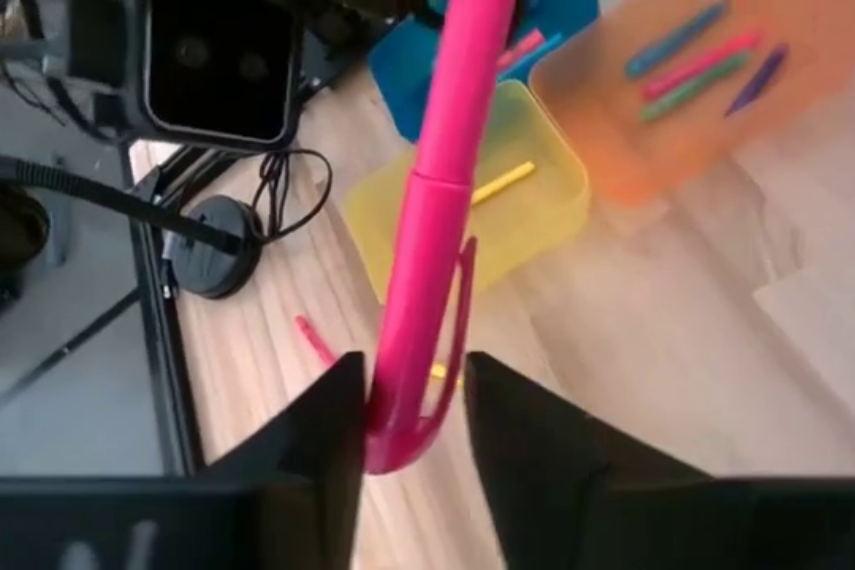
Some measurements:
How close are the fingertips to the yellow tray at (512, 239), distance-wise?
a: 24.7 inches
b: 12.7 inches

b

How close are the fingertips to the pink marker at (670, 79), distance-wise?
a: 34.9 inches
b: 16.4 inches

b

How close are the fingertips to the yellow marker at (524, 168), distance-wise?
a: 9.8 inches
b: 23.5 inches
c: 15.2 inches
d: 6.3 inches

c

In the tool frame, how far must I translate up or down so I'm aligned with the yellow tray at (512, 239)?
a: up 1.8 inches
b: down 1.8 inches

b

